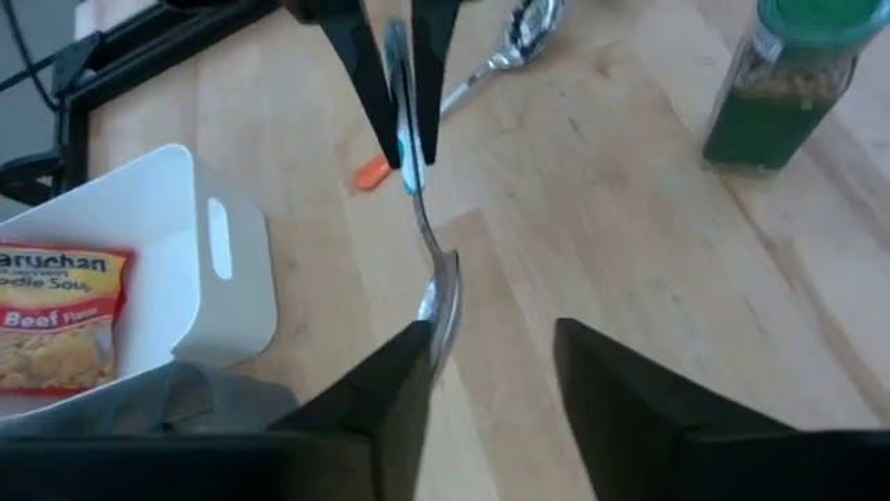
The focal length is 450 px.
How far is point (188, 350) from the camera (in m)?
0.25
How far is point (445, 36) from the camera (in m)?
0.16
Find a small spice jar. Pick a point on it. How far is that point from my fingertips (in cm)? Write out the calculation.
Where the fingertips would meet: pixel (490, 333), depth ~ 11.0 cm
Small spice jar: pixel (808, 36), depth ~ 17.0 cm
Ahead = object depth - fingertip depth = 17.0 - 11.0 = 6.0 cm
Right of the fingertips ~ 12.7 cm
Down from the fingertips ~ -10.2 cm
Total distance = sqrt(ahead**2 + right**2 + down**2) = sqrt(6.0**2 + 12.7**2 + (-10.2)**2) = 17.4 cm
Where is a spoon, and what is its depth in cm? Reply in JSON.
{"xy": [530, 28], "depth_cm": 31.6}
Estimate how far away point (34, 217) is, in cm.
31.3
